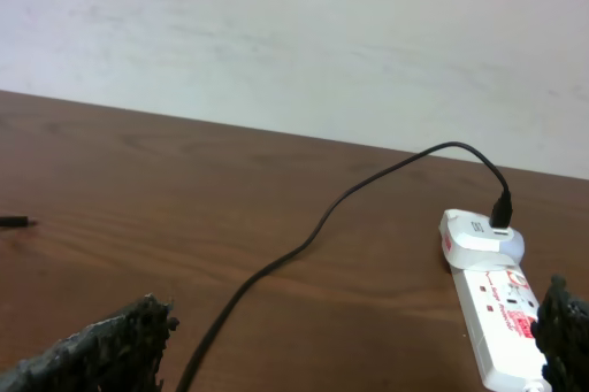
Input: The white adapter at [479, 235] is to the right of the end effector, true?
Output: yes
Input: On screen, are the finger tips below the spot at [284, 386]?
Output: No.
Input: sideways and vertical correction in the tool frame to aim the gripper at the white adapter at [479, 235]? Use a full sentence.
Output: Aligning the claw with the white adapter at [479, 235] in the gripper's frame takes 121 millimetres right and 101 millimetres down.
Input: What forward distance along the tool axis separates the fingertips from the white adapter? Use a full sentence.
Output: In the pointing direction, the distance still to close between the jaws and the white adapter is 217 millimetres.
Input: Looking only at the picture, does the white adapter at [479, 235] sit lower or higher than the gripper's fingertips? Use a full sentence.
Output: In the picture, the white adapter at [479, 235] appears higher than the gripper's fingertips.
